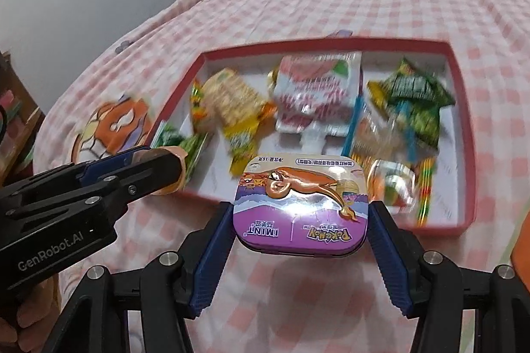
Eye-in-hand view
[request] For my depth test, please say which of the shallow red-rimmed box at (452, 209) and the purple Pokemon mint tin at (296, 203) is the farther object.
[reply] The shallow red-rimmed box
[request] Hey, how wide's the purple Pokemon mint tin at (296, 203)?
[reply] 5.6cm
